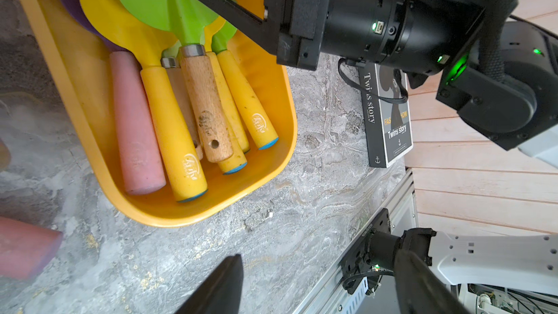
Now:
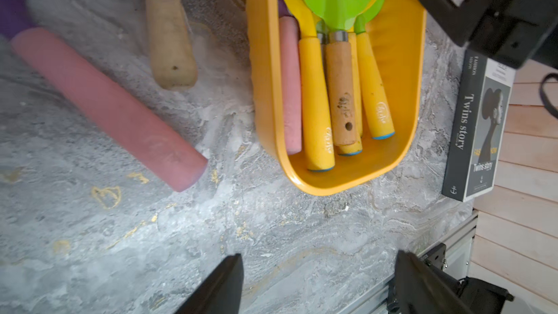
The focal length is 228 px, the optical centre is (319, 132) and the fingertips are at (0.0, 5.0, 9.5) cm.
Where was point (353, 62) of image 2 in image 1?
[218, 80]
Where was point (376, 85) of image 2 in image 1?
[247, 98]
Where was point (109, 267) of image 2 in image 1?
out of view
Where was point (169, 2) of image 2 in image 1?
out of view
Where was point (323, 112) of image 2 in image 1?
[178, 139]
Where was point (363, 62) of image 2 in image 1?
[230, 79]
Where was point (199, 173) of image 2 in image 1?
[49, 251]
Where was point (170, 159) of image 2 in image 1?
[0, 252]
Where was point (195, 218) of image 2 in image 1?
[79, 292]
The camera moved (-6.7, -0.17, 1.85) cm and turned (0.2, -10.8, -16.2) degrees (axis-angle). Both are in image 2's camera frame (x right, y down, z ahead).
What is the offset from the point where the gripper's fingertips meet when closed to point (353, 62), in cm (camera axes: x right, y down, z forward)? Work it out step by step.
In image 1: (218, 80)
Lens distortion: small
Corrected for the turn = (218, 80) rotated by (-0.2, 10.8, 16.2) degrees = (282, 65)
Shift in x = 282 − 353 = -71 px
Pixels from centre = 282 − 319 = -37 px
Depth = (focal length × move right − pixels from centre × move ahead) / shift = (228 × (-6.7) − (-37) × 1.85) / (-71) = (-1527.6 − (-68.45)) / (-71) = -1459.15 / (-71) = 20.6 cm
Right of the camera ≈ 3.1 cm
Down from the camera ≈ -6.0 cm
From the fingertips = (right, down, depth) − fingertips = (3.1, -6.0, 20.6) − (0.0, 5.0, 9.5) = (3.1, -11.0, 11.1) cm
Would closing now pinch that exact spot? no
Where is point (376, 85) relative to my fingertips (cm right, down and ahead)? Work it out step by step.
In image 1: (247, 98)
Lens distortion: small
Corrected for the turn = (247, 98) rotated by (-0.2, 10.8, 16.2) degrees = (303, 88)
Shift in x = 303 − 376 = -73 px
Pixels from centre = 303 − 319 = -16 px
Depth = (focal length × move right − pixels from centre × move ahead) / shift = (228 × (-6.7) − (-16) × 1.85) / (-73) = (-1527.6 − (-29.6)) / (-73) = -1498 / (-73) = 20.5 cm
Right of the camera ≈ 5.1 cm
Down from the camera ≈ -4.0 cm
From the fingertips = (right, down, depth) − fingertips = (5.1, -4.0, 20.5) − (0.0, 5.0, 9.5) = (5.1, -9.0, 11.0) cm
Would closing now pinch that exact spot? no
